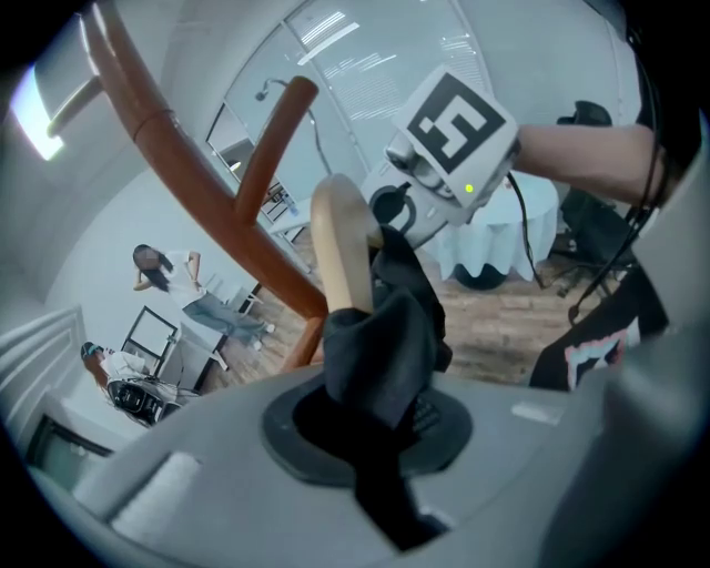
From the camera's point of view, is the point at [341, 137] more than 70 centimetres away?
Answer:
Yes
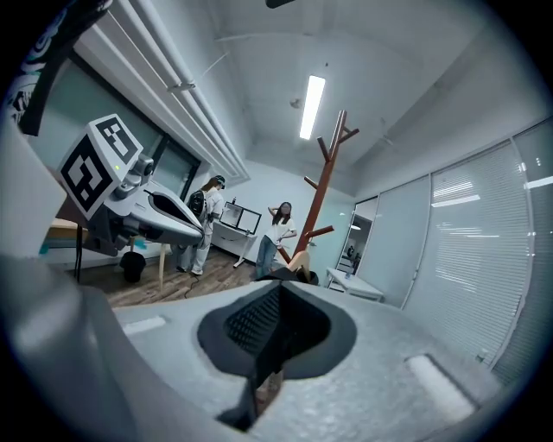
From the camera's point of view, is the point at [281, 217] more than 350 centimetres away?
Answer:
No
